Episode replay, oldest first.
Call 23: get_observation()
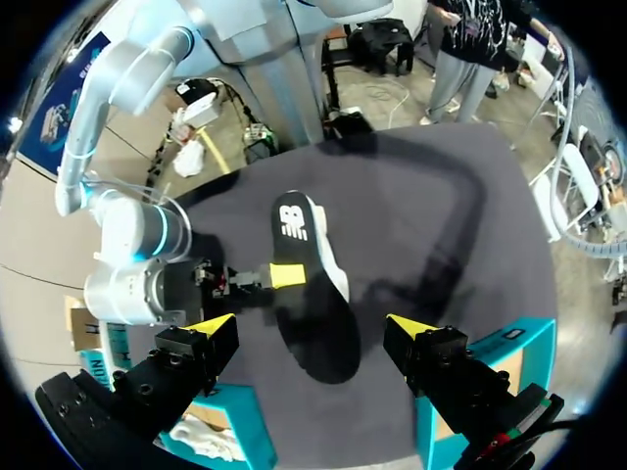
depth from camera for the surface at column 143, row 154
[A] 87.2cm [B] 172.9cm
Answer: [B]
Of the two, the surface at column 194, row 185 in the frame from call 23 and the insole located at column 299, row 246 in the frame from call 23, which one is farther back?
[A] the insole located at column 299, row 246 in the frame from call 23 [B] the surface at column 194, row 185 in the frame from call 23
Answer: [B]
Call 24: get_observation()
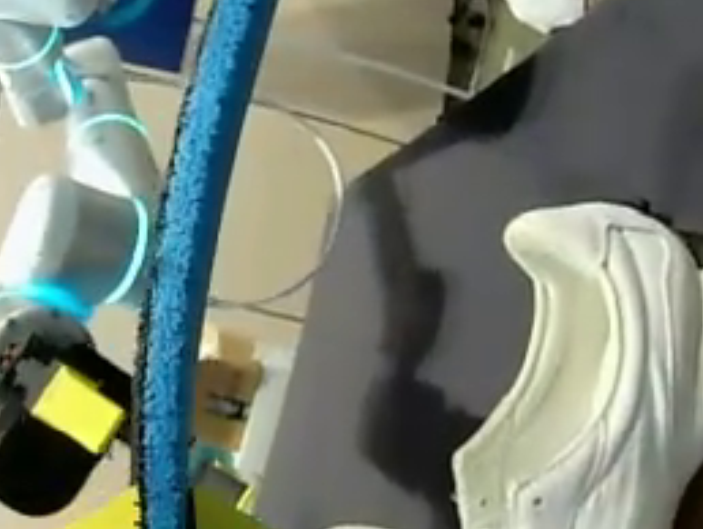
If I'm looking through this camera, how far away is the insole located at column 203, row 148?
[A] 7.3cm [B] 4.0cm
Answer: [A]
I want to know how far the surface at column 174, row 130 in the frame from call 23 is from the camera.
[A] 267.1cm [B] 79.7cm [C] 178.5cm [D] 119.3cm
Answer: [C]
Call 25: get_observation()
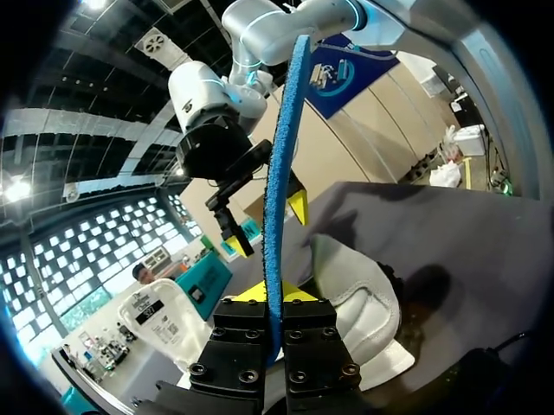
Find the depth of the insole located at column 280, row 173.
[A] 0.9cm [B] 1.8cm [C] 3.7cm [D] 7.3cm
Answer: [D]
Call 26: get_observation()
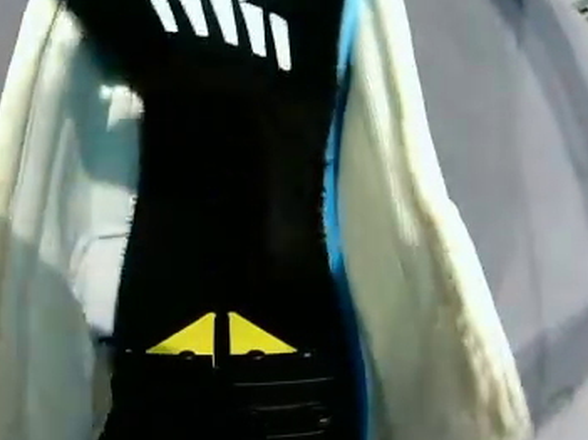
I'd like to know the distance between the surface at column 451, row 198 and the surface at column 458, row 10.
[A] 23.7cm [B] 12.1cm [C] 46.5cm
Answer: [B]
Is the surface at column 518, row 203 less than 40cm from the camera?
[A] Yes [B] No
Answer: [A]
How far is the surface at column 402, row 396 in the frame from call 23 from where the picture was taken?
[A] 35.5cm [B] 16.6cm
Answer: [A]
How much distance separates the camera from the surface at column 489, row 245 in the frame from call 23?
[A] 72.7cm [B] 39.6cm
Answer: [B]
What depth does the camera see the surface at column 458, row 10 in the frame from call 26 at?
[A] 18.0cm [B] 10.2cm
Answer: [A]
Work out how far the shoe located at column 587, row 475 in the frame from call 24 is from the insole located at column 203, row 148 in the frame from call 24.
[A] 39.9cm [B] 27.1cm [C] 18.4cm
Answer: [C]
